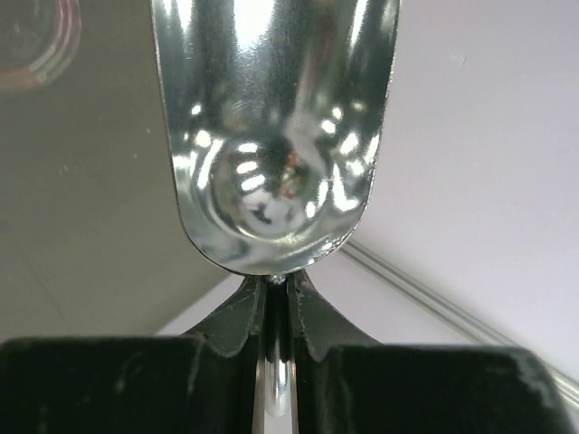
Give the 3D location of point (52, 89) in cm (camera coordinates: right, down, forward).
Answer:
(-18.0, -10.0, 26.7)

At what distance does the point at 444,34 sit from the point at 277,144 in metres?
0.47

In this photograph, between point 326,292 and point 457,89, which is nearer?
point 457,89

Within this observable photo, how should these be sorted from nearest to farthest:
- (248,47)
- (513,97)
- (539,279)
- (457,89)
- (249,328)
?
(249,328), (248,47), (513,97), (457,89), (539,279)

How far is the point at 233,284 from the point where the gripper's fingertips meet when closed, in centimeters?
54.7

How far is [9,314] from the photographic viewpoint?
0.34 m

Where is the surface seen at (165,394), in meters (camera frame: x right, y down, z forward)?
(-0.011, 0.015, 0.030)

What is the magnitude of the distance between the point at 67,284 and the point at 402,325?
55.6cm

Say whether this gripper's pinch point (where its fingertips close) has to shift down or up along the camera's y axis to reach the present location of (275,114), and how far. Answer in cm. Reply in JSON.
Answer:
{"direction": "up", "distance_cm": 5.6}

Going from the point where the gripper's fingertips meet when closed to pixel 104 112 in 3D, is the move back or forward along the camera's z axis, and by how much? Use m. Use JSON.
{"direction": "forward", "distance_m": 0.160}

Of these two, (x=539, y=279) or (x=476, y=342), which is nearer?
(x=539, y=279)

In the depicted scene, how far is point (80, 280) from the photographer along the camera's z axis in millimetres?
388

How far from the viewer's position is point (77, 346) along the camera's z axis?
0.108ft

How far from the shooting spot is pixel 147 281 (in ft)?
1.58

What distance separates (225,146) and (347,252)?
0.68 metres

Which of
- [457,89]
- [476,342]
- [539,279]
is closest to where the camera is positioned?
[457,89]

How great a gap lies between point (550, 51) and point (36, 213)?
579 millimetres

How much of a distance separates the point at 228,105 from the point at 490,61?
477 millimetres

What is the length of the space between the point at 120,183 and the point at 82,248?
79 mm

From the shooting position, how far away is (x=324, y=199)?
0.13m

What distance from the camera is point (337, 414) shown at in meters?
0.03

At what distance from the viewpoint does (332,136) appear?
4.79 inches

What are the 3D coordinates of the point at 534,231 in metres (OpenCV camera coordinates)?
(0.371, 0.017, 0.532)

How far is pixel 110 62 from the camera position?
0.29 m

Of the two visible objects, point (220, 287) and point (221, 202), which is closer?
point (221, 202)

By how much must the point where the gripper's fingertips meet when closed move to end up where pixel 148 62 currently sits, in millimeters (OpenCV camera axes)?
(-123, -162, 168)

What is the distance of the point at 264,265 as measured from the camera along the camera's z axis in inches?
4.78
